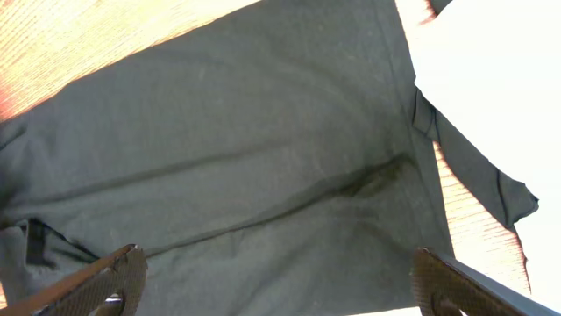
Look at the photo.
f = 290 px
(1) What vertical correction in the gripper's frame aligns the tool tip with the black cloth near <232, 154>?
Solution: down 2.3 inches
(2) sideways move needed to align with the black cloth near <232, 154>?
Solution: left 2.1 inches
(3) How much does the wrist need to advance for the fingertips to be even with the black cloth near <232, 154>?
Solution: approx. 8.7 inches
